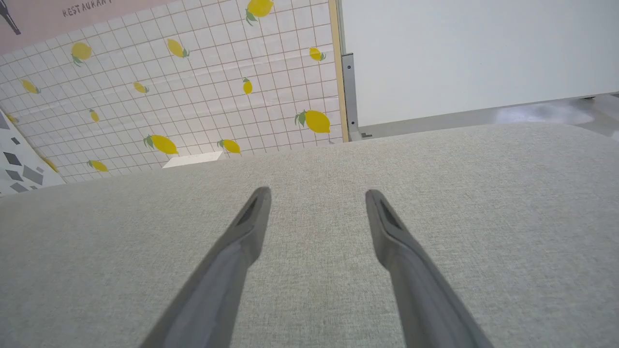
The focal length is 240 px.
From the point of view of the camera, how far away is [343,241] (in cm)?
18.3

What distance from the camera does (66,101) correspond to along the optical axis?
0.81 meters

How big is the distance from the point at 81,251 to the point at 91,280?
5.4 centimetres

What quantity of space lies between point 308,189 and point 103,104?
0.95 metres

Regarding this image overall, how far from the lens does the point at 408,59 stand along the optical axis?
0.85 m

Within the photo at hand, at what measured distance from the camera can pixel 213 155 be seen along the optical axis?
875mm

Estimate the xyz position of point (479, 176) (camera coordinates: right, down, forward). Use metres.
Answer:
(0.161, 0.003, 0.224)

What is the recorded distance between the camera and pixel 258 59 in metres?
0.71

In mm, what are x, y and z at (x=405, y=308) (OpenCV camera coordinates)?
(27, 38, 67)

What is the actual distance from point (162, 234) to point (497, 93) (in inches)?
45.88

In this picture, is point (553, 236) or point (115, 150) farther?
point (115, 150)

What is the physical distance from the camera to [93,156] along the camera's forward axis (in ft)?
3.07

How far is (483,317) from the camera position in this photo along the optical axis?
127mm

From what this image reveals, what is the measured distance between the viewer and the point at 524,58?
0.83m

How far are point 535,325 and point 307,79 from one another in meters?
0.73

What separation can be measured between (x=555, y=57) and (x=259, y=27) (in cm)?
104.9

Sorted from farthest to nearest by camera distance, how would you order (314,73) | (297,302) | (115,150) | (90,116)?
(115,150) → (90,116) → (314,73) → (297,302)

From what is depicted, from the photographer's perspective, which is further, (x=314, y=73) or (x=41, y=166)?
(x=41, y=166)

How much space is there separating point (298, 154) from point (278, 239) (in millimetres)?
153

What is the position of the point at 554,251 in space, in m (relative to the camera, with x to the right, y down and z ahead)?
(0.163, 0.052, 0.153)

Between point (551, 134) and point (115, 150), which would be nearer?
point (551, 134)

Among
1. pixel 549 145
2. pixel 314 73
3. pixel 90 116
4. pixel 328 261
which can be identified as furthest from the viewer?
pixel 90 116

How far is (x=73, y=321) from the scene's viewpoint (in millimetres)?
160
